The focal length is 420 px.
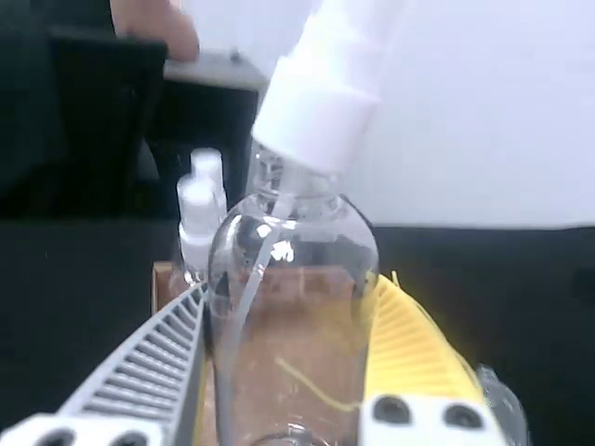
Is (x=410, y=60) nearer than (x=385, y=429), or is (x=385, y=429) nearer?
(x=385, y=429)

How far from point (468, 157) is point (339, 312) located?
941mm

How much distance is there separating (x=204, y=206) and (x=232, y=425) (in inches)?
4.24

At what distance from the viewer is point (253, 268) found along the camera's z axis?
0.095 meters

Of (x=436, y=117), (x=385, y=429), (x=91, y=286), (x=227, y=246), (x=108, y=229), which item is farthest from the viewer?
(x=436, y=117)

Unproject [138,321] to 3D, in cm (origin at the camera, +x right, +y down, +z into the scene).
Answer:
(-11.9, 8.3, 33.9)

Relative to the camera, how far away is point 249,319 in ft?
0.319

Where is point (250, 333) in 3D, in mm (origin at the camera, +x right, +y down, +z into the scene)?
(-9, 27, 98)

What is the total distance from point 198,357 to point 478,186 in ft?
3.059

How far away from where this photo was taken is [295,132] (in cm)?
8.1

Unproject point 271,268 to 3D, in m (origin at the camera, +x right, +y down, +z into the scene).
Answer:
(-0.004, 0.011, 0.093)

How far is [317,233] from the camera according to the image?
0.305ft

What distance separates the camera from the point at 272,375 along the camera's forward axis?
100 mm

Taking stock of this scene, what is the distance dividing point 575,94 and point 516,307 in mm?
466

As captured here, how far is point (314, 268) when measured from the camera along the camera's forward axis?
0.092 metres

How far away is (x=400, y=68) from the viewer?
1.138 meters

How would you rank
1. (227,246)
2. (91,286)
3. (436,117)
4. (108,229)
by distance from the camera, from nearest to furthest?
(227,246) < (91,286) < (108,229) < (436,117)

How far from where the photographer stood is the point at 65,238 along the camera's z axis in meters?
0.429

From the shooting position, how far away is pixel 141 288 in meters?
0.379

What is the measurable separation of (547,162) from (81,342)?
0.801m

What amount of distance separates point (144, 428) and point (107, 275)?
1.134 feet

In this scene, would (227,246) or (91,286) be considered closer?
(227,246)

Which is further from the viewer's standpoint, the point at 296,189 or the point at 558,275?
the point at 558,275
